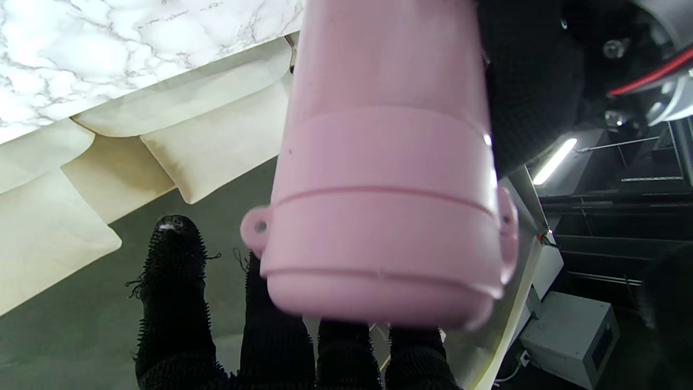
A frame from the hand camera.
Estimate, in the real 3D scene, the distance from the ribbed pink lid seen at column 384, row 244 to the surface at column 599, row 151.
170.5in
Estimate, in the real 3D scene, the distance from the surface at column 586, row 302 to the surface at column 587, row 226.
37.8in
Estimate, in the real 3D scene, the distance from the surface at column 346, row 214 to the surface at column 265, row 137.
25.1in
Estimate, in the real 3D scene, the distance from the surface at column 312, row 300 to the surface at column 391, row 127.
1.7in
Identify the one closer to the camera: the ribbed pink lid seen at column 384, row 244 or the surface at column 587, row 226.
the ribbed pink lid seen at column 384, row 244
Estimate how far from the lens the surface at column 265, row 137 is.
26.2in
